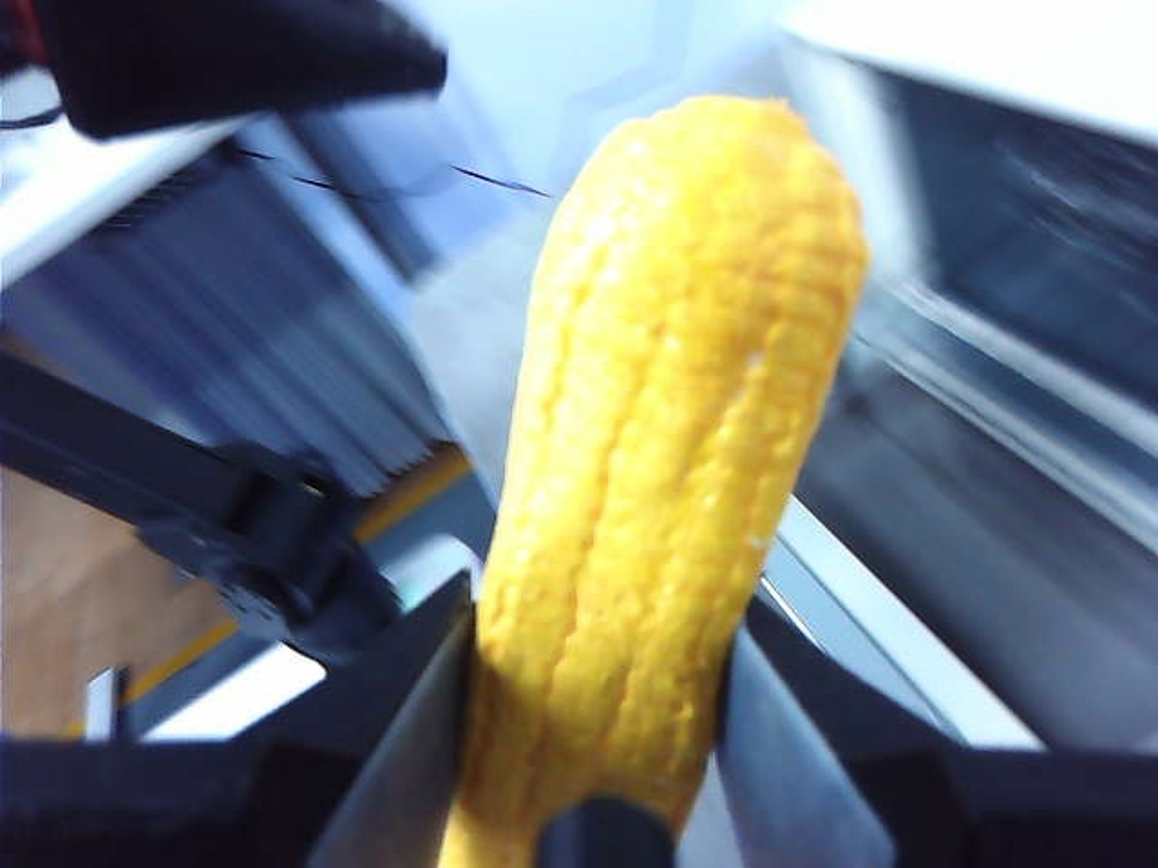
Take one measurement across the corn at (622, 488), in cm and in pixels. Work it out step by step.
Real span ≈ 3.5 cm
Edges: (509, 454), (772, 534)
Span in the image = √((772 - 509)² + (534 - 454)²) = 275 px
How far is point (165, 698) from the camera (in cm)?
59.9
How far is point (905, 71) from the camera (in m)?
0.338
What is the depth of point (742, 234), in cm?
9.2
